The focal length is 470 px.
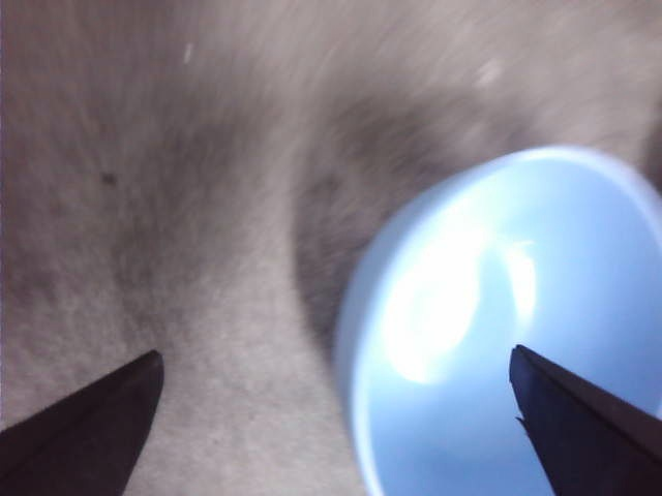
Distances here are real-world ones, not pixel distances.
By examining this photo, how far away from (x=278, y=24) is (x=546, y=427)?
0.480 ft

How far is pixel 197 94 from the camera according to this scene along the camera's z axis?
0.15 metres

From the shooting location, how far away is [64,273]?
14.5 cm

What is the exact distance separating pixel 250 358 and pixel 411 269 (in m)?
0.07

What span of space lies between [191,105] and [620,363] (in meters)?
0.19

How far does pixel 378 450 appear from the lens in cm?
16.3

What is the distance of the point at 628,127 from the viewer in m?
0.23

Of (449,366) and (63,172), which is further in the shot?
(449,366)

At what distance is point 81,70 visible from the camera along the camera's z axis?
14.1cm

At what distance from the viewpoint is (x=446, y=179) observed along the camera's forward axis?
0.586 feet

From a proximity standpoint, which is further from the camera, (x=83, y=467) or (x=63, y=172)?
(x=63, y=172)

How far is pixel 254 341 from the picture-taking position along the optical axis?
171mm

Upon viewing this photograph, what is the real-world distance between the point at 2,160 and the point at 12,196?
1.1 cm

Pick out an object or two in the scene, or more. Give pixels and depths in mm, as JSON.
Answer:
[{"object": "bowl", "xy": [507, 331], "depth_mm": 203}]

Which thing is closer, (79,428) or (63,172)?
(79,428)

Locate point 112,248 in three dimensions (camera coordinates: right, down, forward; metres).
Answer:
(-0.072, 0.000, 0.150)

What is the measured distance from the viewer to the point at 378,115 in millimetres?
180

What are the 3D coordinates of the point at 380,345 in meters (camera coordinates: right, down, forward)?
(0.016, 0.038, 0.182)
